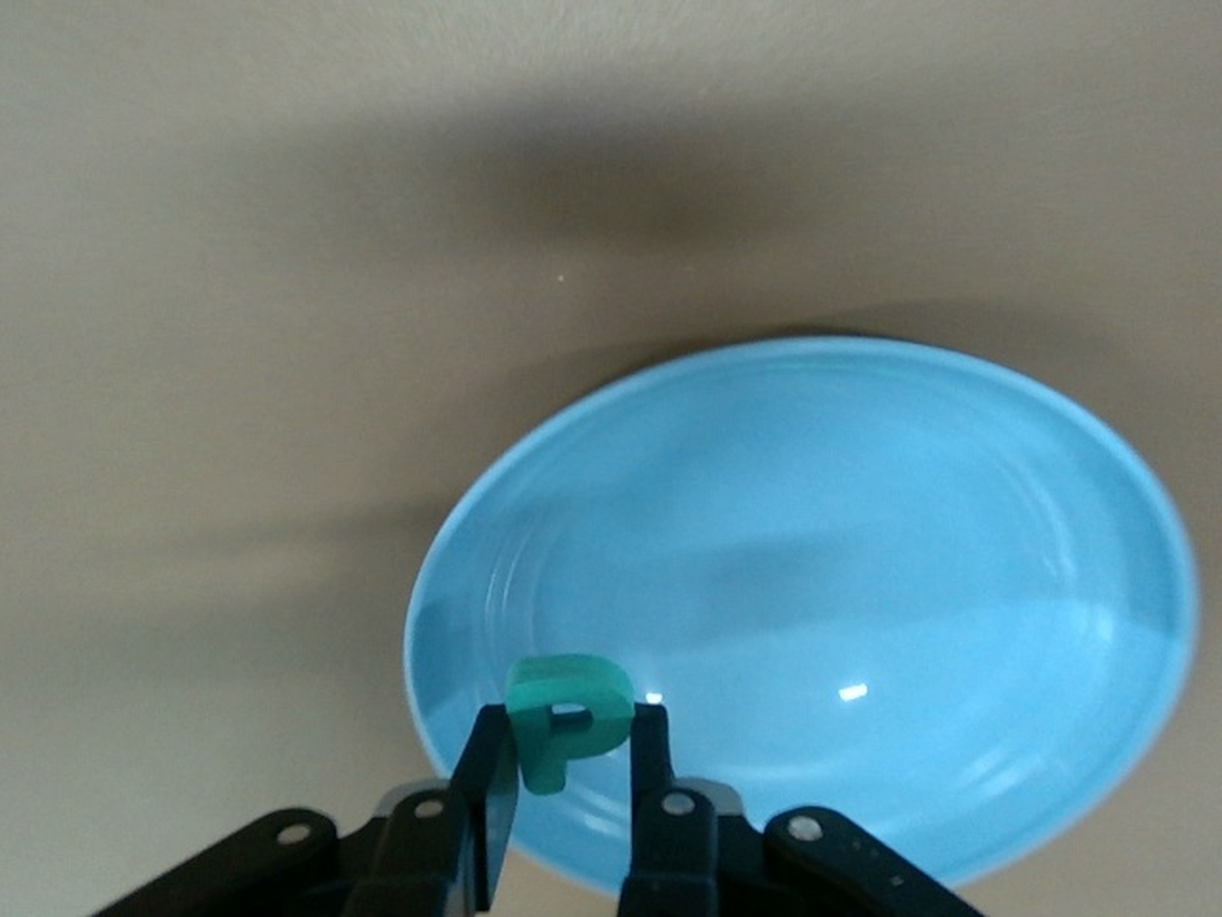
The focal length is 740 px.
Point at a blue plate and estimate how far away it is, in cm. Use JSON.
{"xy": [898, 583], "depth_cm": 19.6}
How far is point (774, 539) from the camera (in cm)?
19.0
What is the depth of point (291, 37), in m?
0.142
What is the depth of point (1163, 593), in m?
0.176
